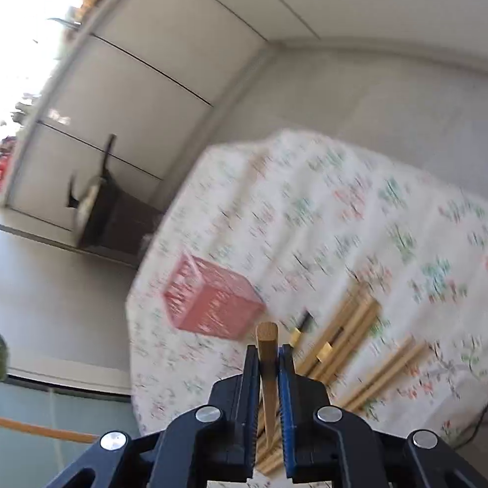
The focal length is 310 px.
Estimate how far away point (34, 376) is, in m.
0.467
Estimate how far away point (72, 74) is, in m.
0.781
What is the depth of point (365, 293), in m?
0.300
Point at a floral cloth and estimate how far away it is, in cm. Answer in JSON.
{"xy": [297, 211], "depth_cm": 39.4}
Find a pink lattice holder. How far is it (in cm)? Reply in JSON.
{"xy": [206, 298], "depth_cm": 33.9}
